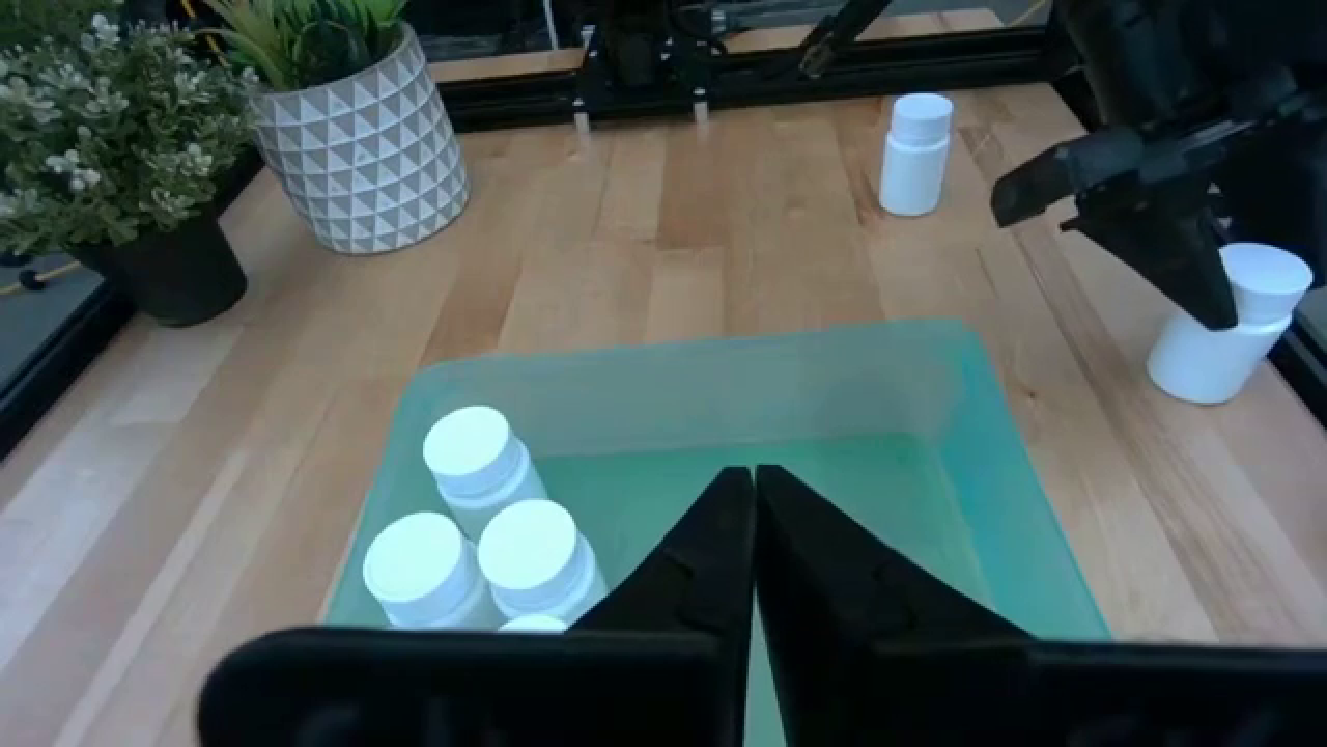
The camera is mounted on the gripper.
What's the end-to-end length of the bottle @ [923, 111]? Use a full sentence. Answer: Taking its longest dimension, the bottle @ [923, 111] measures about 7.7 centimeters.
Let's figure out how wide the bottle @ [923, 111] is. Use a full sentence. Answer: For the bottle @ [923, 111], the width is 4.0 centimeters.
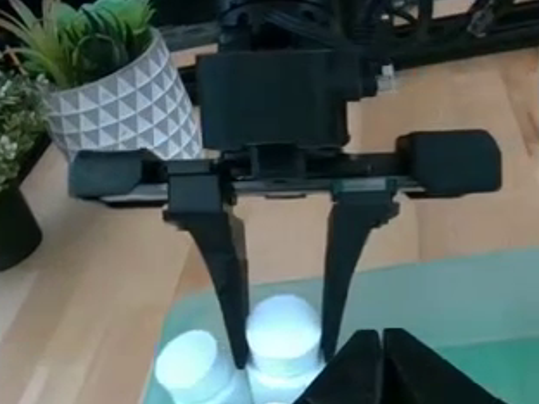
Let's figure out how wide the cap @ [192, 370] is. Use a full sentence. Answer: For the cap @ [192, 370], the width is 3.2 centimeters.
